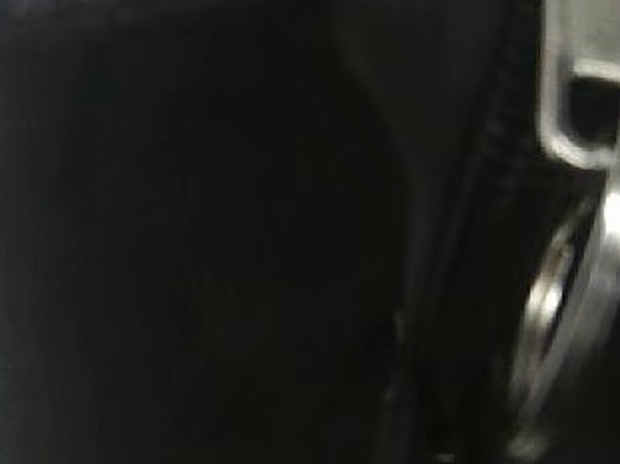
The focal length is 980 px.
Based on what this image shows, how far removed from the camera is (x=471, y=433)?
0.297 feet

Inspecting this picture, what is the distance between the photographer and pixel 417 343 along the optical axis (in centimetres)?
9.0

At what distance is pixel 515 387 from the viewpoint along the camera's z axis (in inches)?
3.37

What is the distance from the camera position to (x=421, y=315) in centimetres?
8.9
